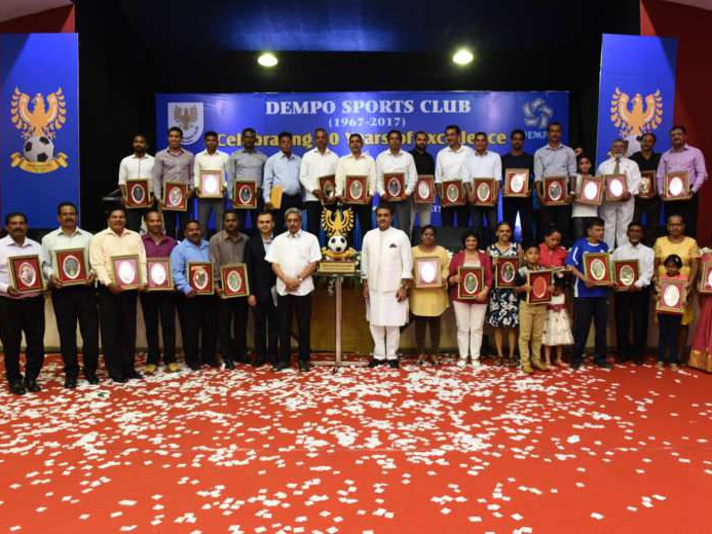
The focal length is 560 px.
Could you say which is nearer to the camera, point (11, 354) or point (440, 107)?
point (11, 354)

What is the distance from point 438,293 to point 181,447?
323 centimetres

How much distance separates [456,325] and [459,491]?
11.9 ft

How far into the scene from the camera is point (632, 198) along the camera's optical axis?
675cm

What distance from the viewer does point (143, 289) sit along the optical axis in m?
5.42

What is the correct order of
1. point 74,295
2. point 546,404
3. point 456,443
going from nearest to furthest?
1. point 456,443
2. point 546,404
3. point 74,295

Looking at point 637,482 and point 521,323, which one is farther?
point 521,323

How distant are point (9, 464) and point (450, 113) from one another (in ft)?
27.3

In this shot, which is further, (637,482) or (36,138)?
(36,138)

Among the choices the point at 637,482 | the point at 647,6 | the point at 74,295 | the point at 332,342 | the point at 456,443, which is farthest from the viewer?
the point at 647,6

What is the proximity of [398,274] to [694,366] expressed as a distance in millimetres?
3214

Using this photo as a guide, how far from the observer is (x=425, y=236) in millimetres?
5914

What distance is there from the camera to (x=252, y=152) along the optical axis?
7.19m

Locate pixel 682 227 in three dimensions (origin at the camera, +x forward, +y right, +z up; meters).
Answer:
(5.84, 3.49, 0.42)

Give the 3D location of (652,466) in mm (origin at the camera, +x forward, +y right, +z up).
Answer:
(3172, 1720, -1157)

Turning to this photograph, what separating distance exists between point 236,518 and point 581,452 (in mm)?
2086

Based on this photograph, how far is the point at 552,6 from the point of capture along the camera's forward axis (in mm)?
9053

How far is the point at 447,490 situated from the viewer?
2907 mm

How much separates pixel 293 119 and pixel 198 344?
4.96 meters

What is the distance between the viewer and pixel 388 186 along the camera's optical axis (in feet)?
21.9

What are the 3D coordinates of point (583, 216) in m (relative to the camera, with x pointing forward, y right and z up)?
(6.73, 2.78, 0.62)

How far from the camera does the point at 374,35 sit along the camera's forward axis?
991cm

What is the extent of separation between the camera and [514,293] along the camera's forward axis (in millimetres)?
5853
